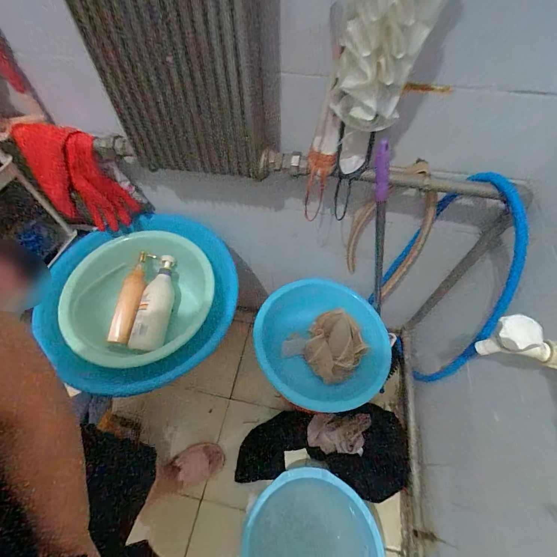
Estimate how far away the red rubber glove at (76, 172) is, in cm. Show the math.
Edge pixels: (38, 122), (113, 230)
True size ≈ 31.3 cm
Apparent size = √((113 - 38)² + (230 - 122)²) = 131 px
Focal length ≈ 300 px
Distance from the camera = focal length · true size / apparent size = 300 · 31.3 / 131 = 71.7 cm
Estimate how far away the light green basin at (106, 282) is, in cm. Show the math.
Edge pixels: (58, 300), (214, 299)
True size ≈ 39.7 cm
Apparent size = √((214 - 58)² + (300 - 299)²) = 156 px
Distance from the camera = focal length · true size / apparent size = 300 · 39.7 / 156 = 76.3 cm
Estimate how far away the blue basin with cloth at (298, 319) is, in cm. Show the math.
Edge pixels: (253, 345), (391, 345)
True size ≈ 36.1 cm
Apparent size = 391 - 253 = 138 px
Distance from the camera = focal length · true size / apparent size = 300 · 36.1 / 138 = 78.5 cm
